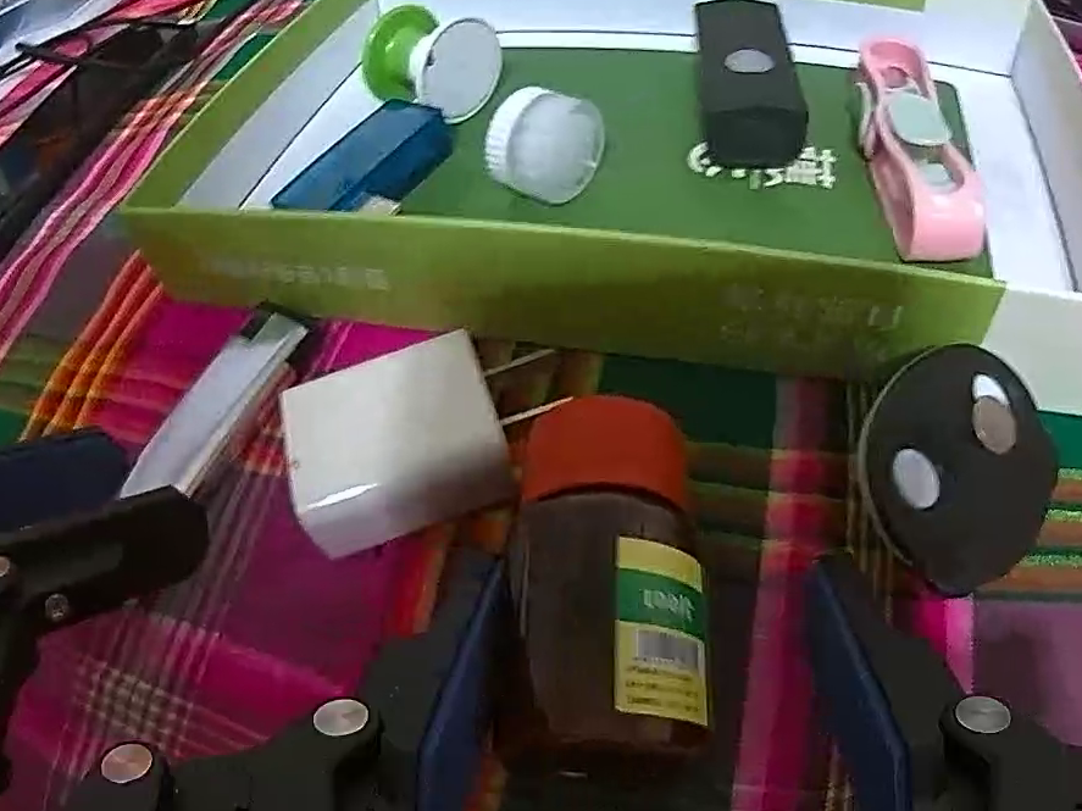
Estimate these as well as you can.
Q: If the image is split into two equal columns numbered 0 and 1 from the right, which holds the black round fob, column 0 or column 1?
A: Column 0
Q: Would the brown bottle near x=600, y=673 have to move rightward in the image to sit directly above or below the black round fob?
A: Yes
